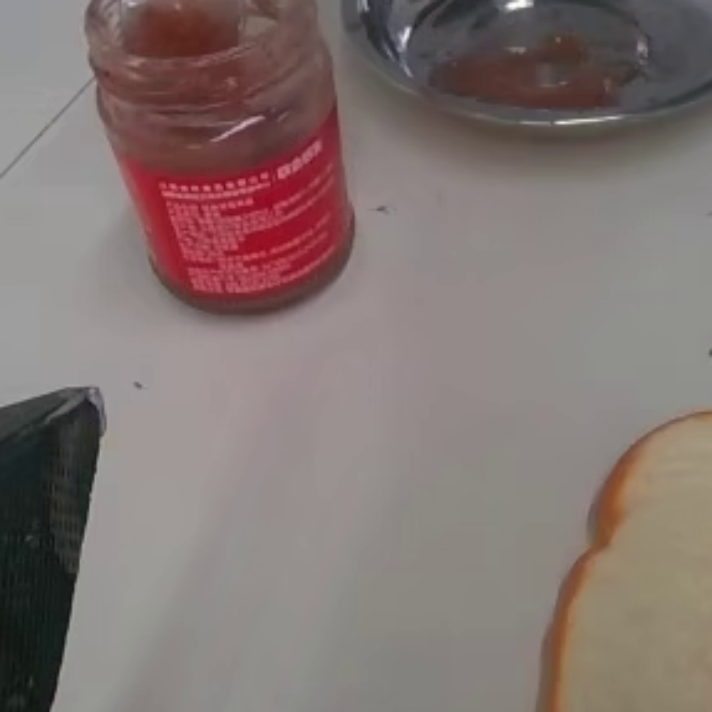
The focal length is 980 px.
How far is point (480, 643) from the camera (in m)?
0.194
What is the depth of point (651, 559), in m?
0.190
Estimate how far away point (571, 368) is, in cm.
23.8
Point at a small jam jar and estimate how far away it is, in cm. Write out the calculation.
Pixel: (222, 137)
Endpoints: (120, 165), (334, 102)
Apparent size = √((334 - 120)² + (165 - 102)²) = 223 px
Physical size ≈ 5.2 cm
Distance from the camera = focal length × physical size / apparent size = 980 × 5.2 / 223 = 22.9 cm
